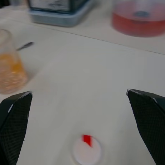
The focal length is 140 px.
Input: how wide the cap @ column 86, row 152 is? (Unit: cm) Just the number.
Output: 3.8
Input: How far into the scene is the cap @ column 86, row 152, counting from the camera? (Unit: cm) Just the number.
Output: 17.8
